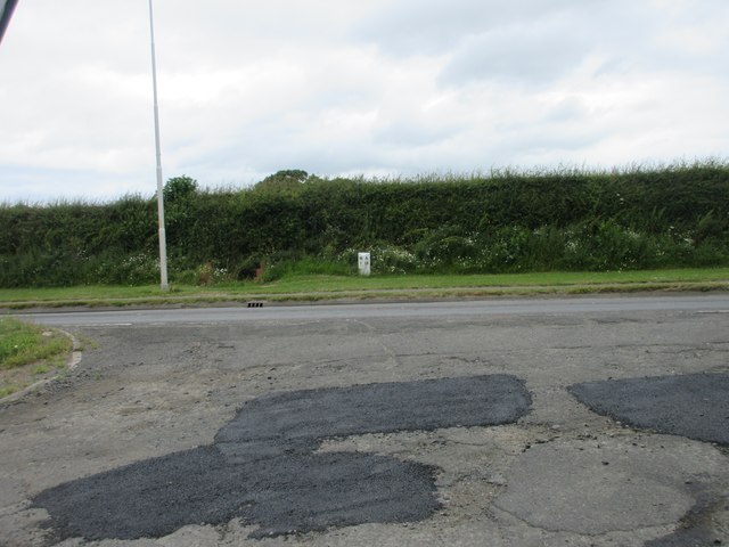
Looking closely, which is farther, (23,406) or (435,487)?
(23,406)

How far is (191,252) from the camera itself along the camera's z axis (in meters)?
27.6

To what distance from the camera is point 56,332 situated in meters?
12.8

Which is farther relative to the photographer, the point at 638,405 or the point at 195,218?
the point at 195,218

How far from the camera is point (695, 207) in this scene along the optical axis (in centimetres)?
2564

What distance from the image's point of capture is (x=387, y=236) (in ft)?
88.3

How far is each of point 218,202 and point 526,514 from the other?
2570 cm

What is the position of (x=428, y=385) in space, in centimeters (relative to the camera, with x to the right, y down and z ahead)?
(74, 129, 728)

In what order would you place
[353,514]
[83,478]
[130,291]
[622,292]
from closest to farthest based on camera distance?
1. [353,514]
2. [83,478]
3. [622,292]
4. [130,291]

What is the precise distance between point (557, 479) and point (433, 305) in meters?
11.1

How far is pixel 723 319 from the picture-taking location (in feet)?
36.4

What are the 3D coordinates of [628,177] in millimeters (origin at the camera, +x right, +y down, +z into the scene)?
(11012, -4019, 26391)

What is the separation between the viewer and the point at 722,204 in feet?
83.1

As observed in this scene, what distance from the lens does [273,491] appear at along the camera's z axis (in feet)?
15.4

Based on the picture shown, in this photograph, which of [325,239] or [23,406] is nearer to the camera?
[23,406]

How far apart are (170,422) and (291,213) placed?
21.3 m

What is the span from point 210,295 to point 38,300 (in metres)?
6.33

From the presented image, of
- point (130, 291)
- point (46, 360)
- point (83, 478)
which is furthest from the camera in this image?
point (130, 291)

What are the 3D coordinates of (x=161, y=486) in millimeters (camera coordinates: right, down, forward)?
(-1584, 1655, 4922)

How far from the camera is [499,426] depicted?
582 cm

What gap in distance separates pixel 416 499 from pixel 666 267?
71.8 feet

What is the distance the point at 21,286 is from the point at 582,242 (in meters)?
23.6

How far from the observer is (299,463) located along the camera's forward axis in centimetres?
520
